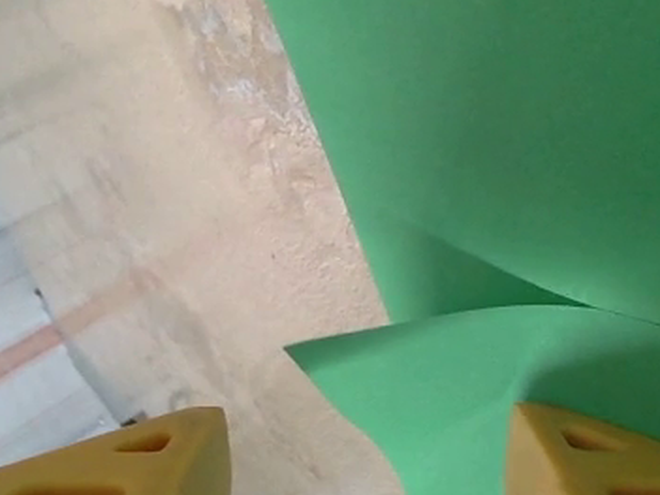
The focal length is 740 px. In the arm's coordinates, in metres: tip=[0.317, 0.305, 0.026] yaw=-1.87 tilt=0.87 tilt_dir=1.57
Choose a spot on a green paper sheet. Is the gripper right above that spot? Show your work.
Green paper sheet: at (431, 390)
Going straight down, the gripper lands at: (418, 400)
Error right in the picture: about 0.001 m
Error up in the picture: about 0.001 m
Picture right, in the arm's axes = (cos(yaw), sin(yaw)) = (cos(-1.87), sin(-1.87)) = (-0.295, -0.956)
Picture up, in the arm's axes = (-sin(yaw), cos(yaw)) = (0.956, -0.295)
Move = error right * picture right + error up * picture up = 0.001 * (-0.295, -0.956) + 0.001 * (0.956, -0.295) = (0.001, -0.001) m
Goal = tip + move = (0.317, 0.305) + (0.001, -0.001) = (0.318, 0.304) m
Distance to move = sqrt(0.001^2 + (-0.001)^2) = 0.001 m
Lined up (within 0.02 m)? 0.001 < 0.02, so yes
